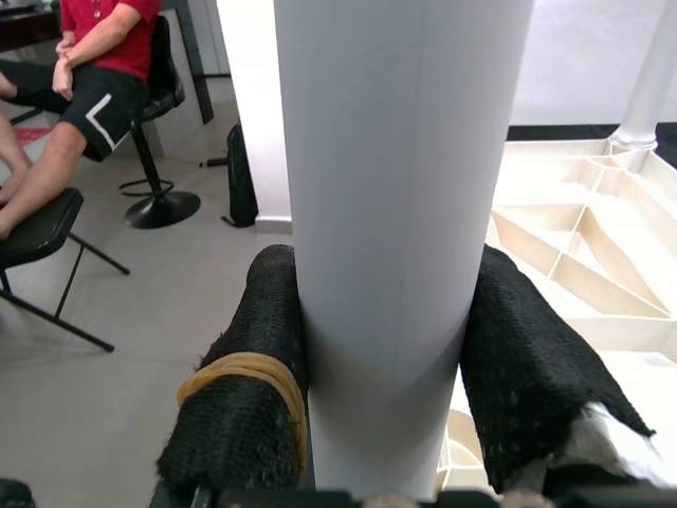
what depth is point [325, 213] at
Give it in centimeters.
6.2 cm, roughly.
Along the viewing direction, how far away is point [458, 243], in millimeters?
The camera is 63 mm from point [458, 243].
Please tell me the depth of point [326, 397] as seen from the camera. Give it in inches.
3.3 in or so.
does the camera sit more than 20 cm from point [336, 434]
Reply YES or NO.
NO
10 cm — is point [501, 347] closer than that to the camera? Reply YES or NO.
YES
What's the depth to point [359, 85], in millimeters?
Maybe 54 mm.
